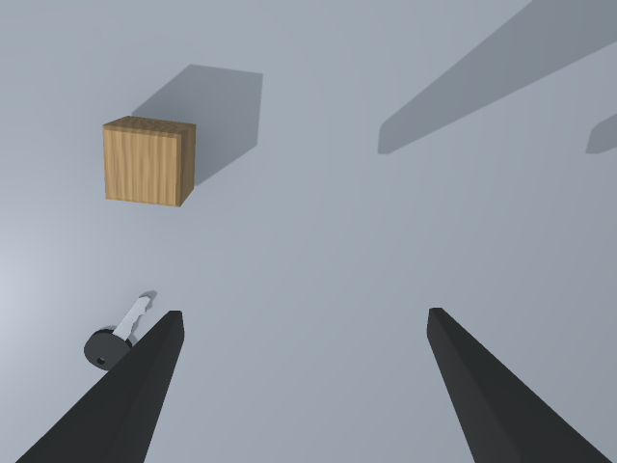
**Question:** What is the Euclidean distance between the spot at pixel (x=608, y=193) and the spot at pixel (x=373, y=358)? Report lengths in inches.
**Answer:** 5.2 in.

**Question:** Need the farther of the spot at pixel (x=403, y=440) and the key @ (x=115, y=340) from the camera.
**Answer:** The spot at pixel (x=403, y=440).

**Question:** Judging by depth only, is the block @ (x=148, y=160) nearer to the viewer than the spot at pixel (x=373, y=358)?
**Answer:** Yep.

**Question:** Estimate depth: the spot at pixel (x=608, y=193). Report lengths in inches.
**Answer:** 7.8 in.

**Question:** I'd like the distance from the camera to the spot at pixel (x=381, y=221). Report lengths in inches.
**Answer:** 7.9 in.

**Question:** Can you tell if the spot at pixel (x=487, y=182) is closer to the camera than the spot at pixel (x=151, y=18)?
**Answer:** Nope.

